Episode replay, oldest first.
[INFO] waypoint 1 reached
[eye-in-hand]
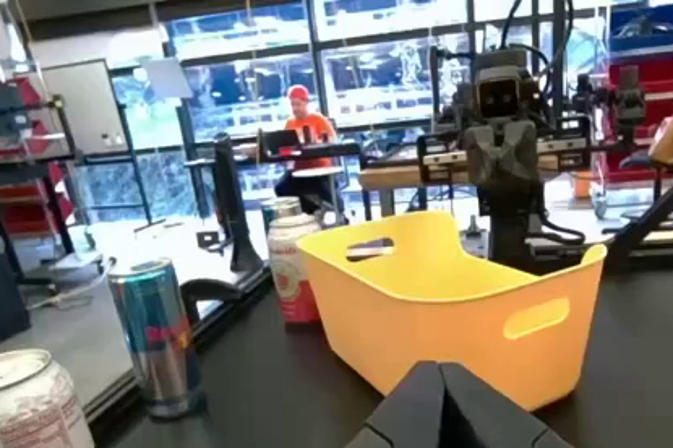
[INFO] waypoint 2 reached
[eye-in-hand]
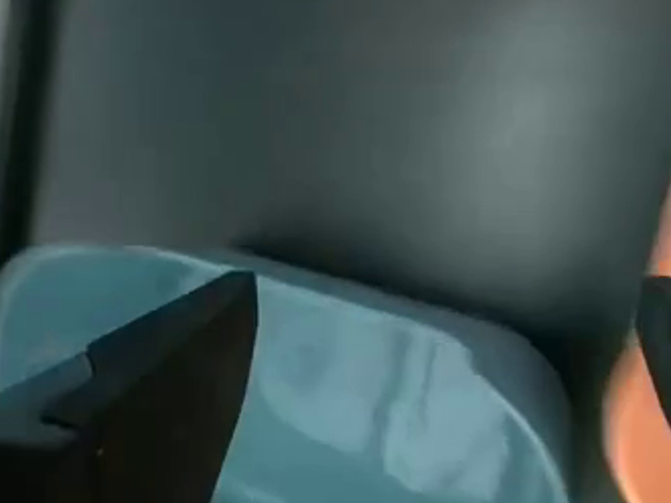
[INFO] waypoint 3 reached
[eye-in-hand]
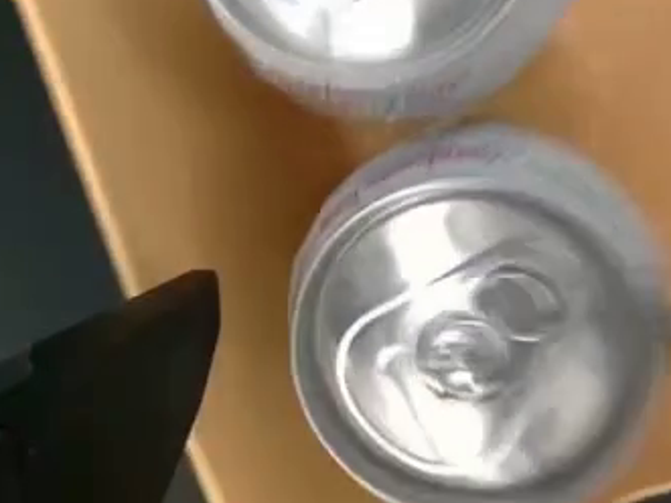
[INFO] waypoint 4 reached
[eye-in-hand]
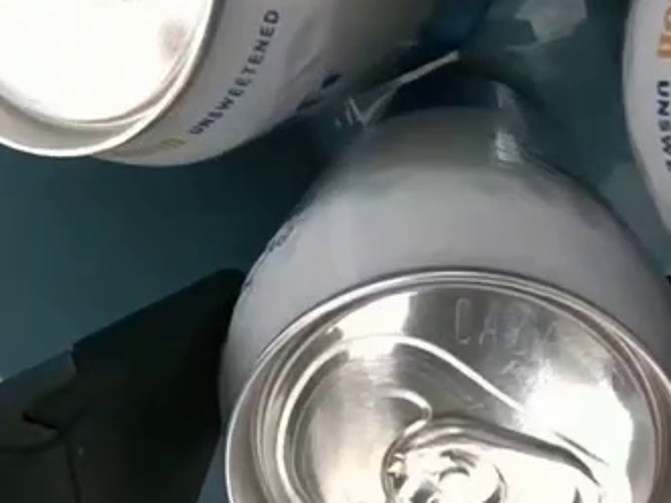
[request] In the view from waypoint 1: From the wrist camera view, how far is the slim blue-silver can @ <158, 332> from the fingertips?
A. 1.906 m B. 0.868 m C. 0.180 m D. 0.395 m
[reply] D.
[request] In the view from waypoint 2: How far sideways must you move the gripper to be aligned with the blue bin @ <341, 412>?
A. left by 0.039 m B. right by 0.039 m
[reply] A.
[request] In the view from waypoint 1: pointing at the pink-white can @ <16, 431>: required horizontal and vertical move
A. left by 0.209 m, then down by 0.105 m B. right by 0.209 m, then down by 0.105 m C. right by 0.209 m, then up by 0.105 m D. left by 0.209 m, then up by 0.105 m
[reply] A.
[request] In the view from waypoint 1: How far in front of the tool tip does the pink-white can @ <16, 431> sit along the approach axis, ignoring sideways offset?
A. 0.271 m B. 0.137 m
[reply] B.
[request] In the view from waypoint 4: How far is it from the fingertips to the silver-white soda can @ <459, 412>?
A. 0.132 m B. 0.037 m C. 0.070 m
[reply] B.
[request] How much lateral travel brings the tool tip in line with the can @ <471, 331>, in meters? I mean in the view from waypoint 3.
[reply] Right by 0.001 m.
